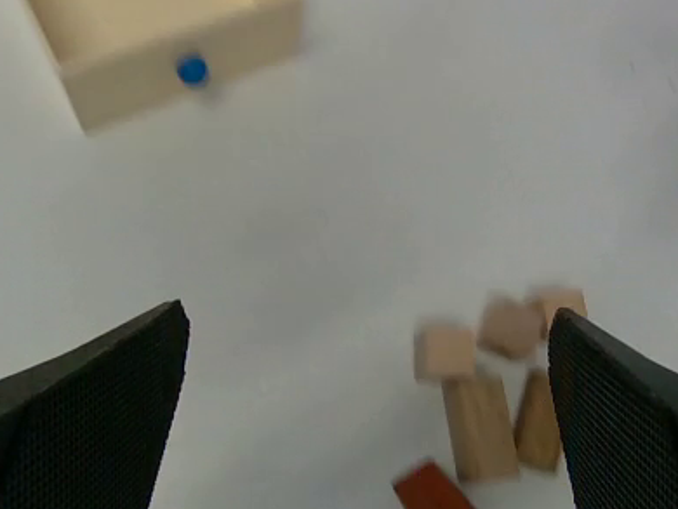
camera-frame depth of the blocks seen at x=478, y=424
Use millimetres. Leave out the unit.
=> 399
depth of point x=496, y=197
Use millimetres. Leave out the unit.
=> 478
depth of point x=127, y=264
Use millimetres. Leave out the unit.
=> 422
